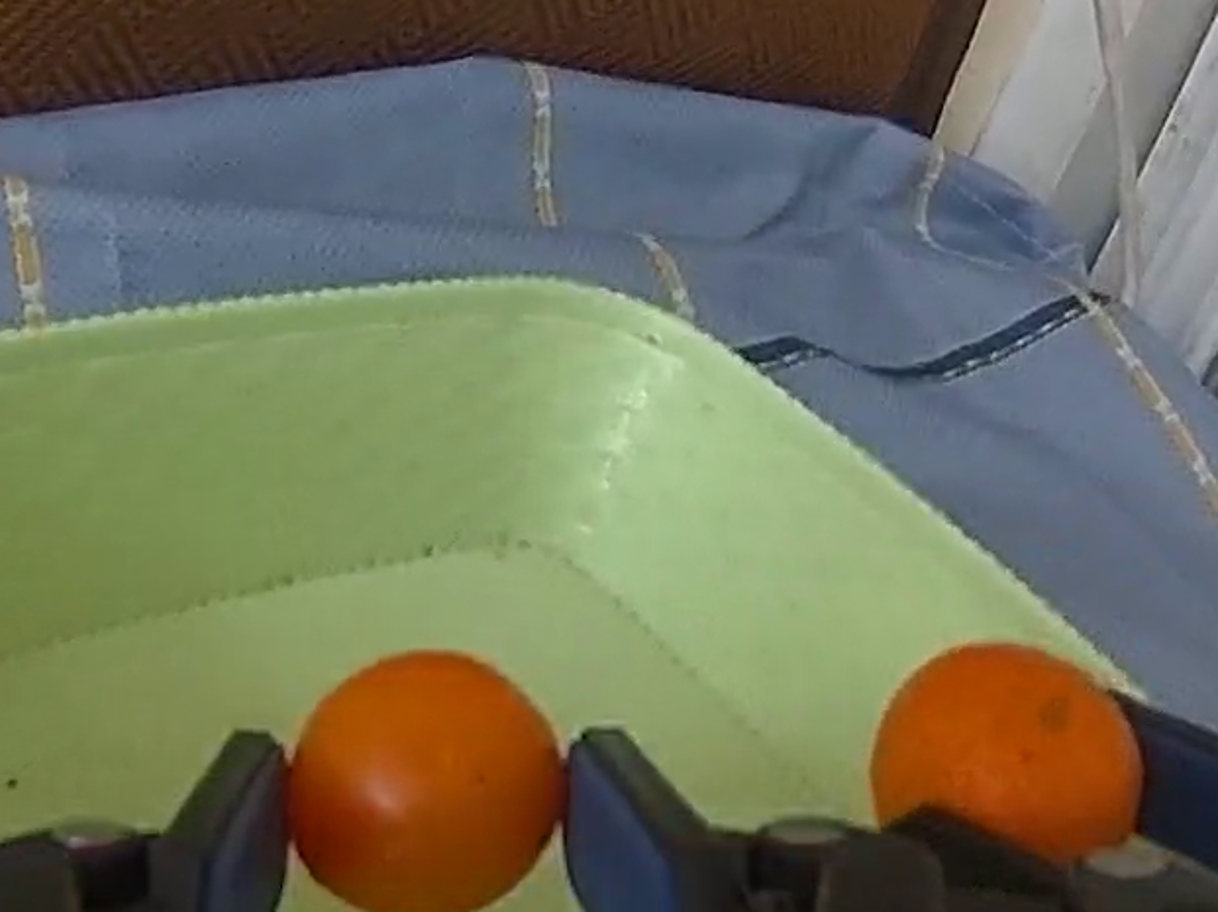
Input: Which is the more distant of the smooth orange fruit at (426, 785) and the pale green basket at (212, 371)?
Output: the pale green basket
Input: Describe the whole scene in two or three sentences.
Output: Two round orange objects that look like fruit are at the bottom of the view, one of them held between the dark jaws of a gripper. Behind them is a light green container with a rounded corner, sitting on a blue cloth with pale and yellowish stripes. A brown textured surface runs along the top, and there are white panels at the upper right.
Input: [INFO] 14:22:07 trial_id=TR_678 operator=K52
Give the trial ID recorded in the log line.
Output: The trial ID is TR_678.
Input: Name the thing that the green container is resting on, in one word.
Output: Cloth
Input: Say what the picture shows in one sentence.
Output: A gripper holds a round orange object over a light green container on a blue striped cloth, with a second orange object to the right.
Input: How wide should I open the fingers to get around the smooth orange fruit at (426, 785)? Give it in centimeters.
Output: 2.9 cm
